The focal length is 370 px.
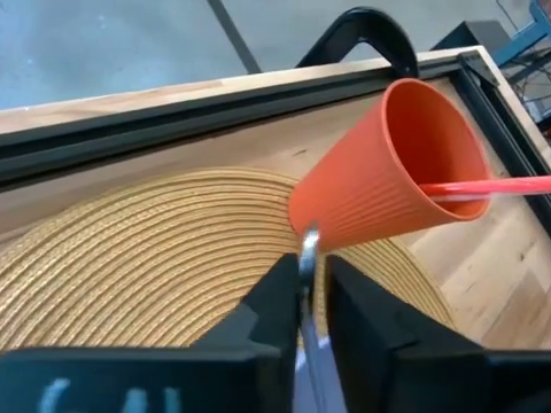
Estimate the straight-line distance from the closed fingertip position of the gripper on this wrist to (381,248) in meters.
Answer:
0.192

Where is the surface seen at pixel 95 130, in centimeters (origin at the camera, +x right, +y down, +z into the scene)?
(-9.3, -4.0, 19.5)

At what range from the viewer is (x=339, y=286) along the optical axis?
8.5cm

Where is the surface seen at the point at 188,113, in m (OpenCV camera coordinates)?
(-0.053, -0.058, 0.231)

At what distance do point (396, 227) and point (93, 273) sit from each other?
0.154 m

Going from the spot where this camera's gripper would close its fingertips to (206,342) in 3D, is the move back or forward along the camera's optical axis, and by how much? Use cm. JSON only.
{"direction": "back", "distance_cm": 5.0}

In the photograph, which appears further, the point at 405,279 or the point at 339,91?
the point at 339,91

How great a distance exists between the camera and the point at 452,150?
214 millimetres

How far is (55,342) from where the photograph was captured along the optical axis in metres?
0.163

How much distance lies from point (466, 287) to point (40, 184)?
33.2 centimetres

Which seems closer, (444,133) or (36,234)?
(36,234)

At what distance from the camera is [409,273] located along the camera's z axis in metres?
0.295

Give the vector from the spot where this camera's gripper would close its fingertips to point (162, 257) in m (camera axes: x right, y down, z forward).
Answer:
(-0.073, 0.007, 0.091)

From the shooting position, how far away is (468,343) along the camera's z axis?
0.196 feet

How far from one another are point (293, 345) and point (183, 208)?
16.4 cm

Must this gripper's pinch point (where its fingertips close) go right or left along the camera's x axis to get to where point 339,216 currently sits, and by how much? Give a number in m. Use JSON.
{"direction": "right", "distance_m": 0.024}

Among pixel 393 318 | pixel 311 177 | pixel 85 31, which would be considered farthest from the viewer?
pixel 85 31

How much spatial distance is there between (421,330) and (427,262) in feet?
0.897

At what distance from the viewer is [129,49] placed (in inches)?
47.66

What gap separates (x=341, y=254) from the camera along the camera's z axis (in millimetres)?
264

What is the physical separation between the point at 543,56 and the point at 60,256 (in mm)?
1987

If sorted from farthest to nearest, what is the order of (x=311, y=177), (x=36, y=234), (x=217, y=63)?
(x=217, y=63)
(x=311, y=177)
(x=36, y=234)

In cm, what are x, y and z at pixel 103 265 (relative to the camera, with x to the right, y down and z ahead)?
(-8.4, 2.9, 18.4)

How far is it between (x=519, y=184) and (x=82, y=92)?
1.160 meters

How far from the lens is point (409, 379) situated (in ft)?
0.170

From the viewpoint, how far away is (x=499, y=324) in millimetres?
334

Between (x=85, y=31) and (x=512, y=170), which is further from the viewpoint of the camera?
(x=85, y=31)
